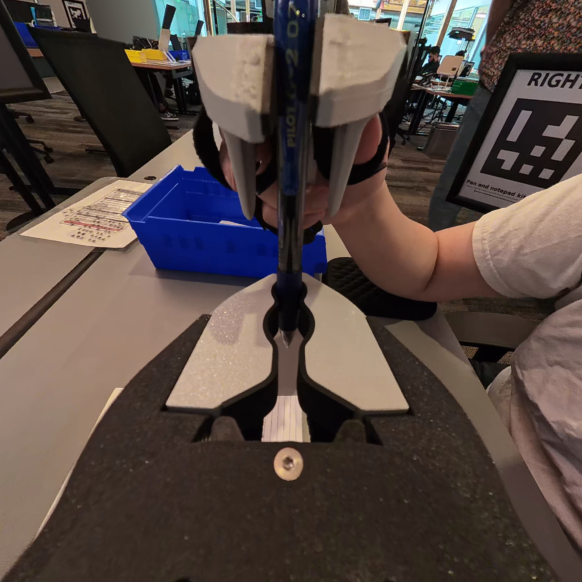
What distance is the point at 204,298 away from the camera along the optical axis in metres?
0.373

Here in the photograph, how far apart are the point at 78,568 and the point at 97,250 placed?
20.39 inches

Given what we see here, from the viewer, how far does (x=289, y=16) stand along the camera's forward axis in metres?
0.054

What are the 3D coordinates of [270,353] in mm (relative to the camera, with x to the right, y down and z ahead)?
(-7, 20, 79)

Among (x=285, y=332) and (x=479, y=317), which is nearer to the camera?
(x=285, y=332)

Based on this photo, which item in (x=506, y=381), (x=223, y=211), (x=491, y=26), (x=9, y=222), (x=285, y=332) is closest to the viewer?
(x=285, y=332)

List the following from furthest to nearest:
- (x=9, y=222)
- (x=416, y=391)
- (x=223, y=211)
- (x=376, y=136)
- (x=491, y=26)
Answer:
(x=9, y=222) > (x=491, y=26) > (x=223, y=211) > (x=376, y=136) > (x=416, y=391)

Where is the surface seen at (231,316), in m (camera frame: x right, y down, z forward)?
(-0.023, 0.010, 0.094)

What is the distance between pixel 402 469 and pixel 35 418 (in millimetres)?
345

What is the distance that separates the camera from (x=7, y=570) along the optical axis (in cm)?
17.1

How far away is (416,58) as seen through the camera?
1514mm

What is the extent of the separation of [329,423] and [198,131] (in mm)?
123

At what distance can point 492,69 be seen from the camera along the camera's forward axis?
0.812m

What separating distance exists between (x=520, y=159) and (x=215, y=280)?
2.406 ft

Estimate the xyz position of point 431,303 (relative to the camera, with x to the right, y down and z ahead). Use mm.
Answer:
(226, 21, 395)

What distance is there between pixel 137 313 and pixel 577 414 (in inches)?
20.46

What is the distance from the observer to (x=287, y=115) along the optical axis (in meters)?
0.065

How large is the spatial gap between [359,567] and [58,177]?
320.0 cm

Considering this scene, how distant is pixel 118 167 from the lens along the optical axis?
3.121 ft

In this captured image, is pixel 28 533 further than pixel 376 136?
Yes

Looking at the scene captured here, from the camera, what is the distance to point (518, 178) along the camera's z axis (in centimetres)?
58.9

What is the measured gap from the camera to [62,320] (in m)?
0.323

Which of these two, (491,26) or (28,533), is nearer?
(28,533)
